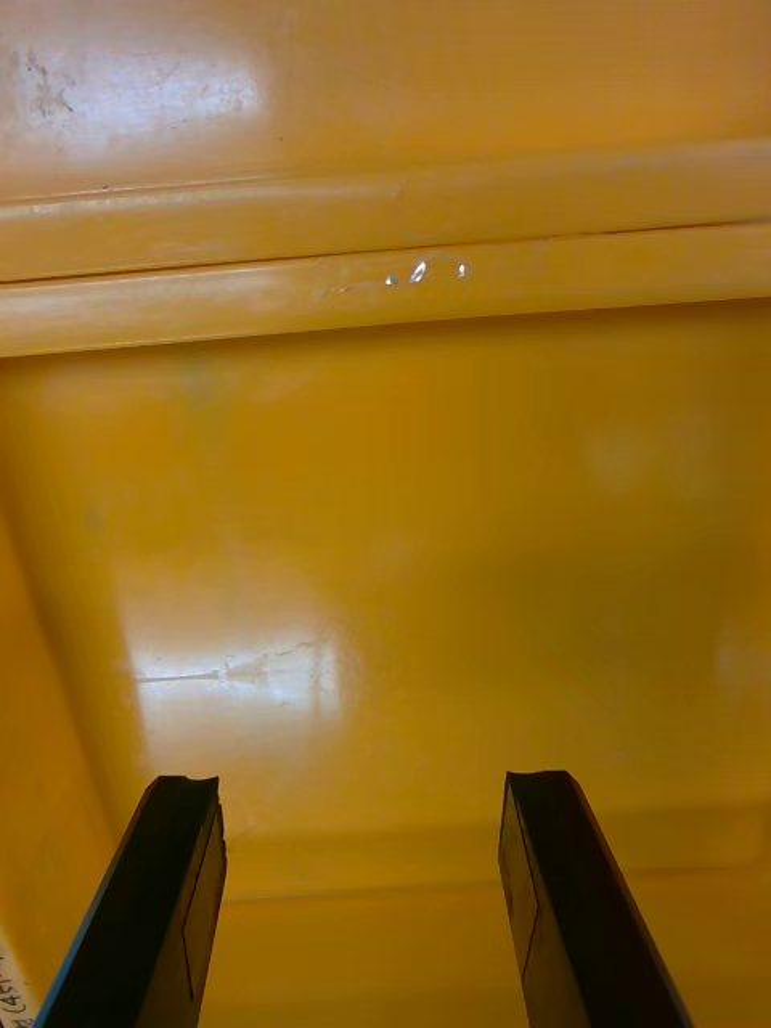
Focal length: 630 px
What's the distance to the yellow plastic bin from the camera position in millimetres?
Roughly 207 millimeters
